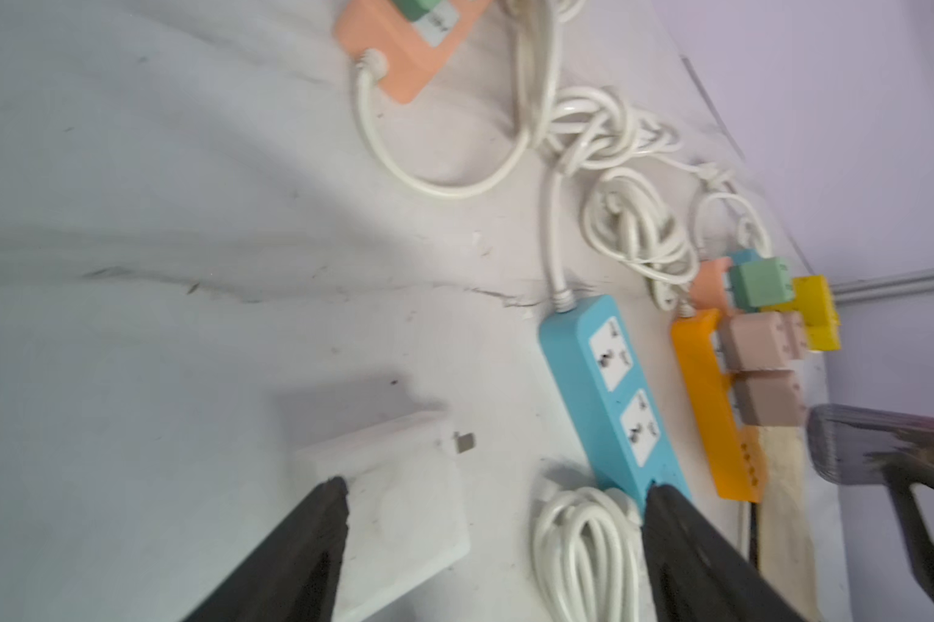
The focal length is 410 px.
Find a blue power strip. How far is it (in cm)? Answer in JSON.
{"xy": [586, 345], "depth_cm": 24.1}
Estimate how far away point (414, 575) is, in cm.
14.9
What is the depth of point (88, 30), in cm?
14.1
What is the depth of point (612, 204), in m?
0.335
